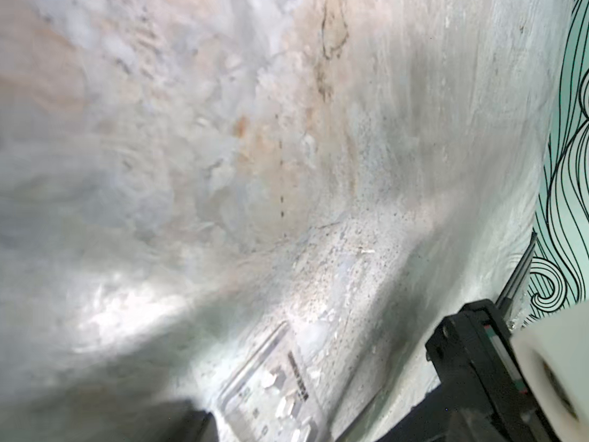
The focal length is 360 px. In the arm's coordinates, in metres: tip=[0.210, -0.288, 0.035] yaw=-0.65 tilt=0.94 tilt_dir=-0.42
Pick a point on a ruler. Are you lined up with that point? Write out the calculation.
Ruler: pixel (269, 405)
Spot straight below the gripper: (255, 381)
Gap right in the image ≈ 0.005 m
Gap up in the image ≈ -0.014 m
Image right, in the arm's axes = (cos(yaw), sin(yaw)) = (cos(-0.65), sin(-0.65)) = (0.796, -0.605)
Image up, in the arm's axes = (-sin(yaw), cos(yaw)) = (0.605, 0.796)
Move = gap right · image right + gap up · image up = 0.005 · (0.796, -0.605) + (-0.014) · (0.605, 0.796) = (-0.004, -0.014) m
Goal = tip + move = (0.210, -0.288) + (-0.004, -0.014) = (0.206, -0.302) m
Length of the move = √((-0.004)² + (-0.014)²) = 0.015 m
Lined up (within 0.02 m)? 0.015 < 0.02, so yes
